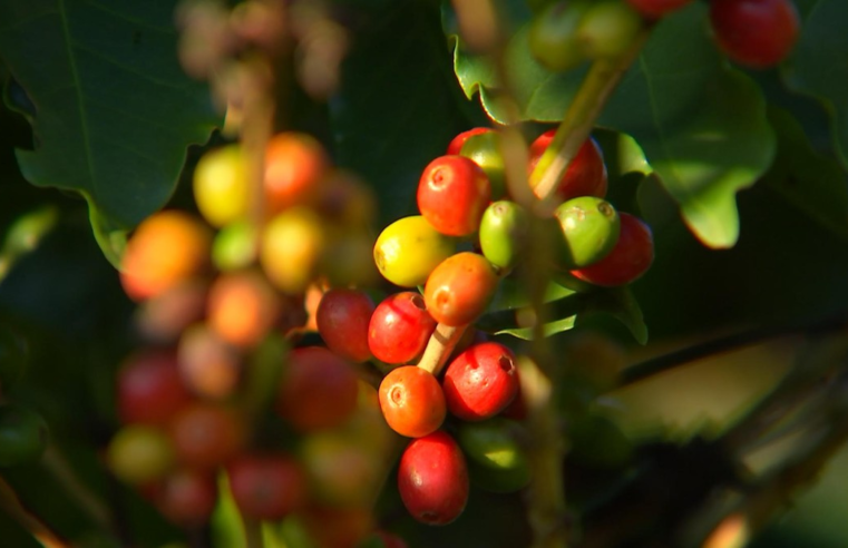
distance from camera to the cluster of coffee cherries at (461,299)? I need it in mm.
296 mm

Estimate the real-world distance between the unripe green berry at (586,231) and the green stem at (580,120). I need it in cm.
2.2 cm

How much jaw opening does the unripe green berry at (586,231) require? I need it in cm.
1.1 cm

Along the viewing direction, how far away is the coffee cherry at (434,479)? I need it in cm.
31.0 cm

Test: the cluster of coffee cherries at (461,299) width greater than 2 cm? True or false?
True

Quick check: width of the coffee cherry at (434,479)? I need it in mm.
12 mm

